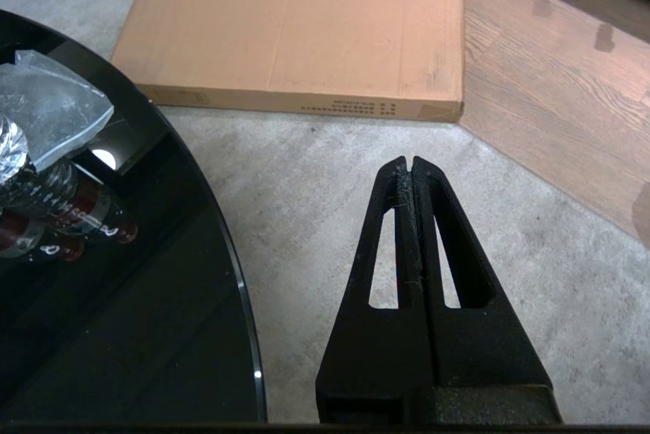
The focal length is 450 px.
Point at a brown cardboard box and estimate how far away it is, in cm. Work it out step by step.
Pixel: (303, 28)
Opposite edges: (121, 33), (463, 33)
Size in pixels = 463 - 121 = 342 px
Actual size ≈ 69.8 cm
Depth = focal length · actual size / size in pixels = 450 · 69.8 / 342 = 91.8 cm
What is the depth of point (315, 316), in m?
0.745
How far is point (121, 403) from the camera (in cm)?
29.9
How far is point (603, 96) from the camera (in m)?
0.920
